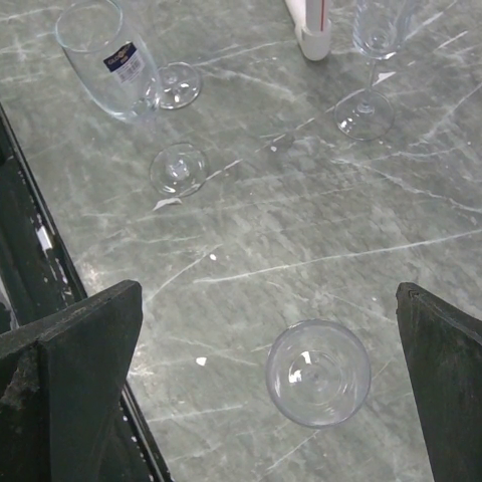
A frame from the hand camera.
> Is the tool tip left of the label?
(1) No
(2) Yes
(1) No
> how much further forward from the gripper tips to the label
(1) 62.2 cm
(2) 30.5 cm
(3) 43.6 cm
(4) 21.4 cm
(4) 21.4 cm
